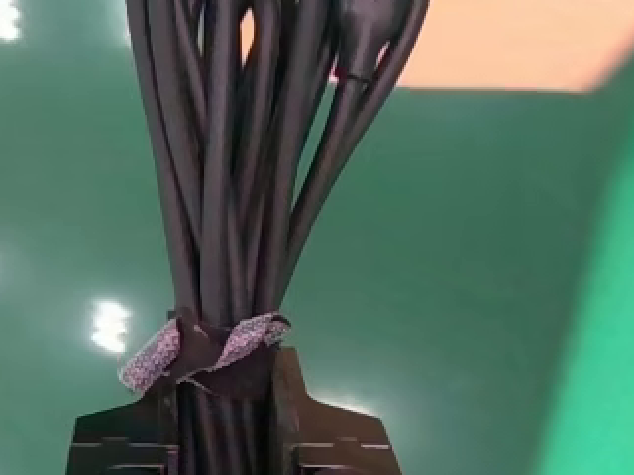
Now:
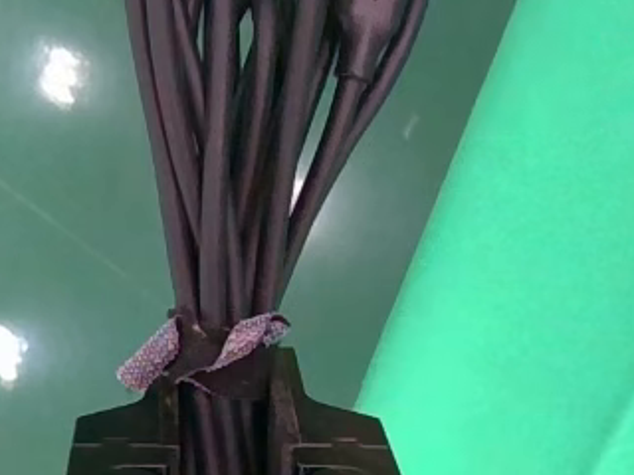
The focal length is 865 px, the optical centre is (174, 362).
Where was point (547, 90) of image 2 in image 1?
[601, 425]
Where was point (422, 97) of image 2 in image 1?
[485, 429]
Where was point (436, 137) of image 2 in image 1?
[503, 464]
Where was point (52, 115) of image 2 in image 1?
hidden
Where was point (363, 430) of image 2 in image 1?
on the gripper
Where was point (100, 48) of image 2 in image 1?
hidden
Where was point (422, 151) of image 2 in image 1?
out of view
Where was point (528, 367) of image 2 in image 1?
out of view
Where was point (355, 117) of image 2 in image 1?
on the gripper
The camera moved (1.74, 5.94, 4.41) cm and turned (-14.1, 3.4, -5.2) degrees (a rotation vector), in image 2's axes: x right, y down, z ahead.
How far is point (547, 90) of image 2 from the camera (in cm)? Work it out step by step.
Same point in image 1: (601, 425)
Lens distortion: small
With the camera's turn undone = (601, 425) rotated by (14.1, -3.4, 5.2) degrees = (544, 248)
Parallax in y = 248 - 90 = 158 px
Pixels from centre = 248 - 362 = -114 px
Depth = (focal length * move down - pixels from centre * move ahead) / parallax = (865 * 5.94 - (-114) * 4.41) / 158 = (5138.1 - (-502.74)) / 158 = 5640.84 / 158 = 35.7 cm
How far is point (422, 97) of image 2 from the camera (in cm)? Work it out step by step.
Same point in image 1: (485, 429)
Lens distortion: small
With the camera's turn undone = (485, 429) rotated by (14.1, -3.4, 5.2) degrees = (433, 241)
Parallax in y = 241 - 97 = 144 px
Pixels from centre = 241 - 362 = -121 px
Depth = (focal length * move down - pixels from centre * move ahead) / parallax = (865 * 5.94 - (-121) * 4.41) / 144 = (5138.1 - (-533.61)) / 144 = 5671.71 / 144 = 39.4 cm
